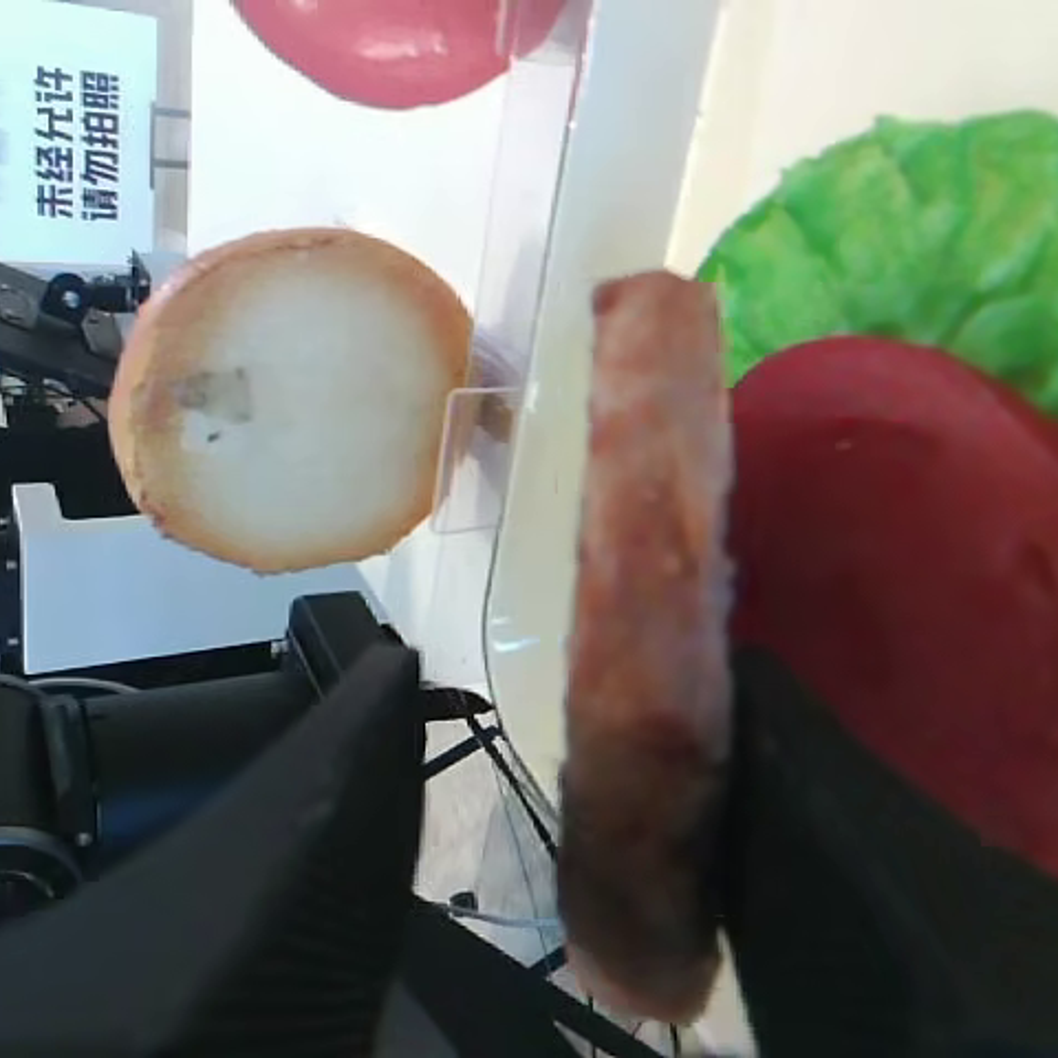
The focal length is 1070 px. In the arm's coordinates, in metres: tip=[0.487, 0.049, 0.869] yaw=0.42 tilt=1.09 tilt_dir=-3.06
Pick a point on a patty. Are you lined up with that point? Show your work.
Patty: pixel (646, 640)
Where the gripper would land, going straight down: (875, 668)
Gap right in the picture ≈ 0.019 m (as if seen from straight overhead; perspective puts the point's pixel left of the landing spot)
Gap up in the picture ≈ 0.012 m
Picture right, in the arm's axes = (cos(yaw), sin(yaw)) = (cos(0.42), sin(0.42)) = (0.913, 0.408)
Picture up, in the arm's axes = (-sin(yaw), cos(yaw)) = (-0.408, 0.913)
Move = gap right * picture right + gap up * picture up = 0.019 * (0.913, 0.408) + 0.012 * (-0.408, 0.913) = (0.012, 0.019) m
Target = tip + move = (0.487, 0.049) + (0.012, 0.019) = (0.499, 0.068) m
Length of the move = sqrt(0.012^2 + 0.019^2) = 0.022 m
Lined up (within 0.02 m)? 0.022 >= 0.02, so no
